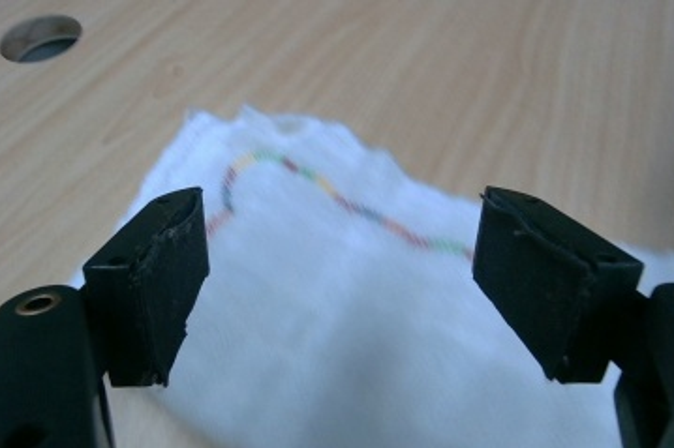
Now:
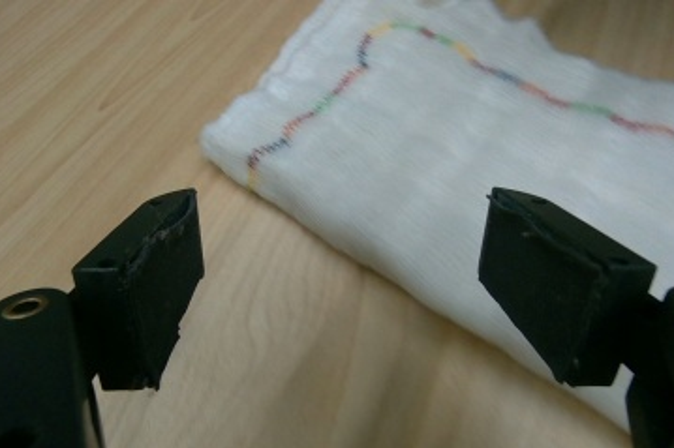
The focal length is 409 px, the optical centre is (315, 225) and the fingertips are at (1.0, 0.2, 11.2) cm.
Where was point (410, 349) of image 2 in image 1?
out of view
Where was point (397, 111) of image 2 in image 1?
[267, 270]
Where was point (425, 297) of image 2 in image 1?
out of view
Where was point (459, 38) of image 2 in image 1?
[320, 170]
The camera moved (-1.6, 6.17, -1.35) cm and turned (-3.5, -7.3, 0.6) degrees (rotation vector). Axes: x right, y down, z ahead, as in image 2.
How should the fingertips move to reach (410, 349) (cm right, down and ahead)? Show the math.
Match in image 1: out of view, so can't triangulate
Depth ≈ 13.4 cm
Right of the camera = (x - centre x) * depth / focal length = (410 - 315) * 13.4 / 409 = 3.1 cm
Down from the camera = (y - centre y) * depth / focal length = (349 - 225) * 13.4 / 409 = 4.1 cm
Offset = (right, down, depth) - fingertips = (3.1, 4.1, 13.4) - (1.0, 0.2, 11.2) = (2.1, 3.9, 2.2) cm
If I closed now, would that point be between the fingertips? no
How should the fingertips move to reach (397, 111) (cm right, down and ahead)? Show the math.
Match in image 1: (267, 270)
Lens distortion: small
With the camera's turn undone = (267, 270) rotated by (3.5, 7.3, -0.6) degrees = (320, 245)
Parallax in y = 245 - 111 = 134 px
Pixels from centre = 245 - 225 = 20 px
Depth = (focal length * move down - pixels from centre * move ahead) / parallax = (409 * 6.17 - 20 * (-1.35)) / 134 = (2523.53 - (-27)) / 134 = 2550.53 / 134 = 19.0 cm
Right of the camera = (x - centre x) * depth / focal length = (397 - 315) * 19.0 / 409 = 3.8 cm
Down from the camera = (y - centre y) * depth / focal length = (111 - 225) * 19.0 / 409 = -5.3 cm
Offset = (right, down, depth) - fingertips = (3.8, -5.3, 19.0) - (1.0, 0.2, 11.2) = (2.8, -5.5, 7.8) cm
If I closed now, would that point be between the fingertips? no
